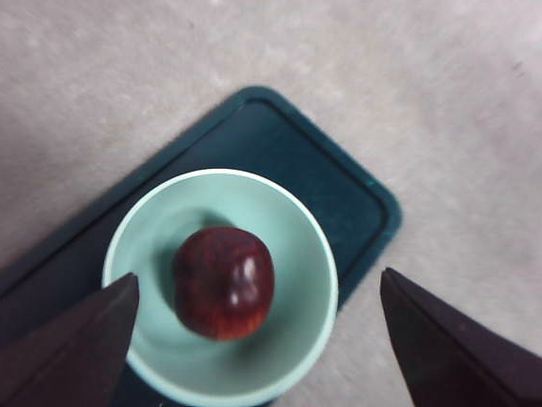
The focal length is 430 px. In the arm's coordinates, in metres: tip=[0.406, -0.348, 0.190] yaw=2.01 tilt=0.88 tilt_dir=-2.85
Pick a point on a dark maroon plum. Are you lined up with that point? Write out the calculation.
Dark maroon plum: pixel (224, 281)
Going straight down, the gripper lands at: (221, 354)
Offset right in the picture ≈ -0.003 m
Offset up in the picture ≈ 0.031 m
Picture right, in the arm's axes = (cos(yaw), sin(yaw)) = (cos(2.01), sin(2.01)) = (-0.425, 0.905)
Picture up, in the arm's axes = (-sin(yaw), cos(yaw)) = (-0.905, -0.425)
Move = offset right * picture right + offset up * picture up = -0.003 * (-0.425, 0.905) + 0.031 * (-0.905, -0.425) = (-0.027, -0.016) m
Target = tip + move = (0.406, -0.348) + (-0.027, -0.016) = (0.379, -0.364) m
Distance to move = sqrt((-0.027)^2 + (-0.016)^2) = 0.031 m
Lined up (within 0.02 m)? 0.031 >= 0.02, so no
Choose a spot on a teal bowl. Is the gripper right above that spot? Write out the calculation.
Teal bowl: pixel (304, 226)
Going straight down, the gripper lands at: (221, 354)
Offset right in the picture ≈ 0.044 m
Offset up in the picture ≈ 0.067 m
Picture right, in the arm's axes = (cos(yaw), sin(yaw)) = (cos(2.01), sin(2.01)) = (-0.425, 0.905)
Picture up, in the arm's axes = (-sin(yaw), cos(yaw)) = (-0.905, -0.425)
Move = offset right * picture right + offset up * picture up = 0.044 * (-0.425, 0.905) + 0.067 * (-0.905, -0.425) = (-0.079, 0.011) m
Target = tip + move = (0.406, -0.348) + (-0.079, 0.011) = (0.327, -0.337) m
Distance to move = sqrt((-0.079)^2 + 0.011^2) = 0.080 m
Lined up (within 0.02 m)? 0.080 >= 0.02, so no
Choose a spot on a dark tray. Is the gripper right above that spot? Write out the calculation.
Dark tray: pixel (273, 135)
Going straight down, the gripper lands at: (221, 354)
Offset right in the picture ≈ 0.034 m
Offset up in the picture ≈ 0.160 m
Picture right, in the arm's axes = (cos(yaw), sin(yaw)) = (cos(2.01), sin(2.01)) = (-0.425, 0.905)
Picture up, in the arm's axes = (-sin(yaw), cos(yaw)) = (-0.905, -0.425)
Move = offset right * picture right + offset up * picture up = 0.034 * (-0.425, 0.905) + 0.160 * (-0.905, -0.425) = (-0.159, -0.037) m
Target = tip + move = (0.406, -0.348) + (-0.159, -0.037) = (0.247, -0.385) m
Distance to move = sqrt((-0.159)^2 + (-0.037)^2) = 0.163 m
Lined up (within 0.02 m)? 0.163 >= 0.02, so no
